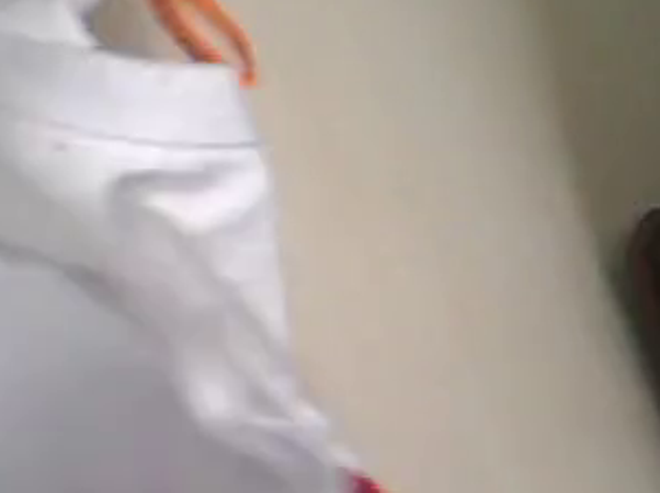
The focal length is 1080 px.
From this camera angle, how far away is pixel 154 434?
0.719 feet

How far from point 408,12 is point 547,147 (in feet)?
0.189

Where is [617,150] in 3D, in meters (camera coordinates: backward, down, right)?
(-0.347, -0.029, 0.087)

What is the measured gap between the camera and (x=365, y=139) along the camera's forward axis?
300 mm

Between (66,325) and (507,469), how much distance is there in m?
0.118

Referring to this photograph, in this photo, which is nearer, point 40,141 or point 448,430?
point 40,141

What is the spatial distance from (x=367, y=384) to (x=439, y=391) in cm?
2.1

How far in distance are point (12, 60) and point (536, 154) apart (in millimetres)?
167

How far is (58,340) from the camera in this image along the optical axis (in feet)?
0.715

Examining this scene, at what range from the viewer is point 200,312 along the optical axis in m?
0.232

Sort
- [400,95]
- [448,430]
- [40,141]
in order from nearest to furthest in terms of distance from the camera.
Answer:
[40,141] → [448,430] → [400,95]

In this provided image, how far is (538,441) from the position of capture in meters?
0.281

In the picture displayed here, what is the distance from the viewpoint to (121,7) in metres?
0.274

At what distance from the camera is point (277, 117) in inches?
11.32

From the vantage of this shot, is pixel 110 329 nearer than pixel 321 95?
Yes

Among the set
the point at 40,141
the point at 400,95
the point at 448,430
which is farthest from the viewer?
the point at 400,95

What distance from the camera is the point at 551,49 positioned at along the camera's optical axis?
0.354 meters

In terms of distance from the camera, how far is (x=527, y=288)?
303 mm

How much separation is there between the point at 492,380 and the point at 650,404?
5.1cm

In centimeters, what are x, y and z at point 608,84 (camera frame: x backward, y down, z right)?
(-35.9, -5.1, 8.7)

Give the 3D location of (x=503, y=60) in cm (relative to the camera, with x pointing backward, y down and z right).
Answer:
(-34.1, -5.7, 5.2)

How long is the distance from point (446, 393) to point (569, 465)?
3.7cm

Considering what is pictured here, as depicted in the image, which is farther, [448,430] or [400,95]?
[400,95]
